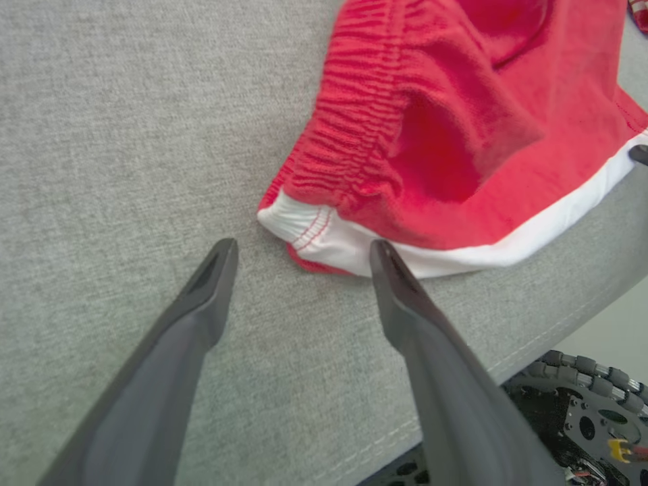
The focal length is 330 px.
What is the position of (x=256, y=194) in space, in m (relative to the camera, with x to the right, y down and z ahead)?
(-0.023, -0.018, 0.114)

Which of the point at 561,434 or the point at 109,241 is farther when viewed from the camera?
the point at 561,434

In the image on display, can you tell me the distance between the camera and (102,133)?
0.10 meters

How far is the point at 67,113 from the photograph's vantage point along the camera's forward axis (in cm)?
9.5

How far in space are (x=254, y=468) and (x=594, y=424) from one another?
16.98 inches

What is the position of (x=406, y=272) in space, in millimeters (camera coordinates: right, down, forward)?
(22, 8, 90)

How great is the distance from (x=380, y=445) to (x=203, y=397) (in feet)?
0.21

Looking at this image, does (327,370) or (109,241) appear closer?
(109,241)

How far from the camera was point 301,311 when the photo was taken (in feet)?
0.37

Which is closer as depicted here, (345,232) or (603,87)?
(345,232)

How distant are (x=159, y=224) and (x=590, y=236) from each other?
0.22 m

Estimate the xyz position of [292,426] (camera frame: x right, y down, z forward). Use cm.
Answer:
(-1.0, 5.9, 10.5)

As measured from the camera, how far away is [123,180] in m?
0.10

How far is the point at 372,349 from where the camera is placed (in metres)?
0.12

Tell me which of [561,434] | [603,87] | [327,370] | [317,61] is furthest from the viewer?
[561,434]

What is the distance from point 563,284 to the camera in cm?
18.0

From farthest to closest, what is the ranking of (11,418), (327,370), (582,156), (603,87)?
(603,87)
(582,156)
(327,370)
(11,418)

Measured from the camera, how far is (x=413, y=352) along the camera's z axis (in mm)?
75

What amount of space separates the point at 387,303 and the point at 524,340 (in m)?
0.12

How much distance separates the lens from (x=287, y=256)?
11.4 cm

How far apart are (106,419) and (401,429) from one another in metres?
0.10

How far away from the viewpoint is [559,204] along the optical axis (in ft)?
0.55

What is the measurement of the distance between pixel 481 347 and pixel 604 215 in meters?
0.12
